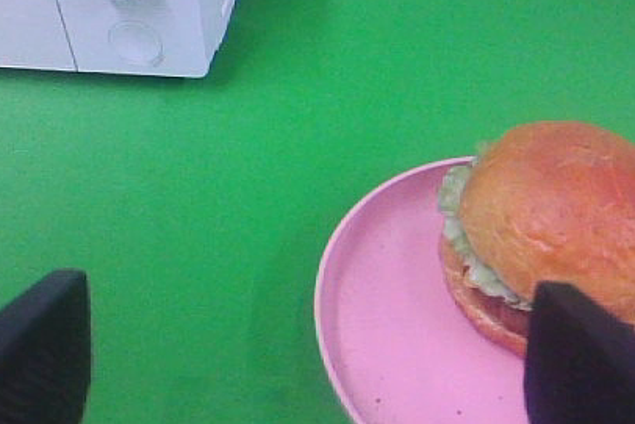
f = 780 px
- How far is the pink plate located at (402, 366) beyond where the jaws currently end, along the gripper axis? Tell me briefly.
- Approximately 21.7cm.
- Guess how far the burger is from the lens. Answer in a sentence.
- I'd say 32.6cm.
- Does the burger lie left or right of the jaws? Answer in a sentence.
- That's right.
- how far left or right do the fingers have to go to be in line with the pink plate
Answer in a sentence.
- It comes to 4.7cm right.
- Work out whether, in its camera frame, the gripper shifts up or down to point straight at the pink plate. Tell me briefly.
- Down.
